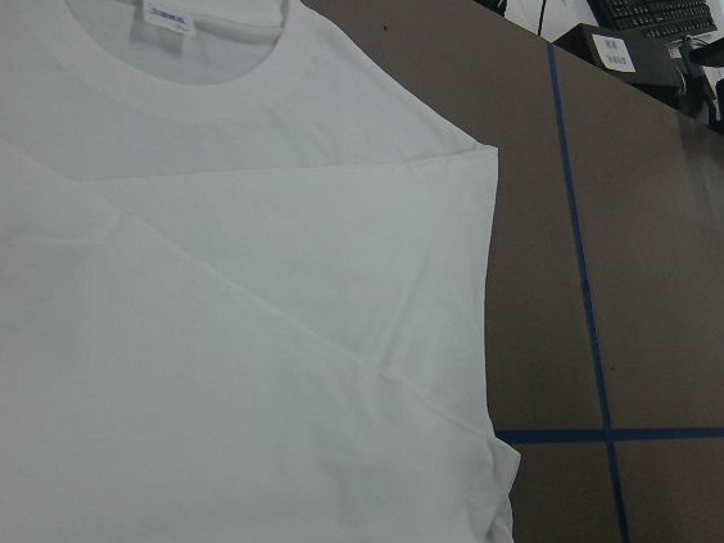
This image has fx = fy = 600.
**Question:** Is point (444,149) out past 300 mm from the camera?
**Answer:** yep

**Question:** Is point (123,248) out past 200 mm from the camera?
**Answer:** yep

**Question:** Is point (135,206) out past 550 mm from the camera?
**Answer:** nope

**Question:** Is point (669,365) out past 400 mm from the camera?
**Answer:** yep

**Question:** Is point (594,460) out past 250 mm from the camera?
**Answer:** yep

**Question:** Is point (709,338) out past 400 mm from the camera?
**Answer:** yep

